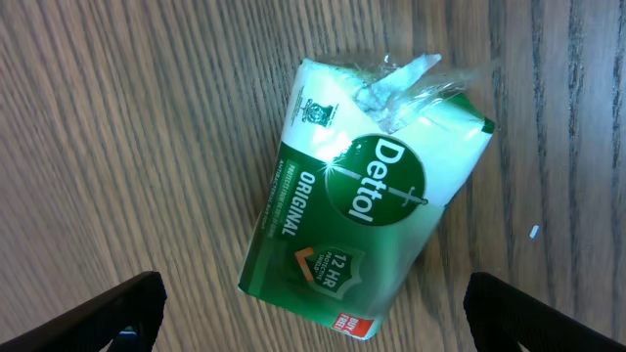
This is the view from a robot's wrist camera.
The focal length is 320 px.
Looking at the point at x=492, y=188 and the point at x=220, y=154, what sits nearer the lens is the point at x=492, y=188.
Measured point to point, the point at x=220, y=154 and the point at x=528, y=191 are twelve centimetres apart.
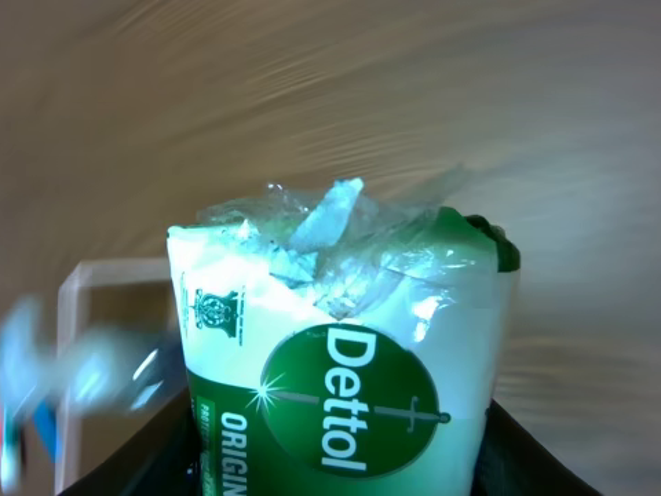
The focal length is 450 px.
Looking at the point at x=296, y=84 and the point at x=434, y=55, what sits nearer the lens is the point at x=434, y=55.
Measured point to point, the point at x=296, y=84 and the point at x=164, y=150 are fifteen centimetres apart.
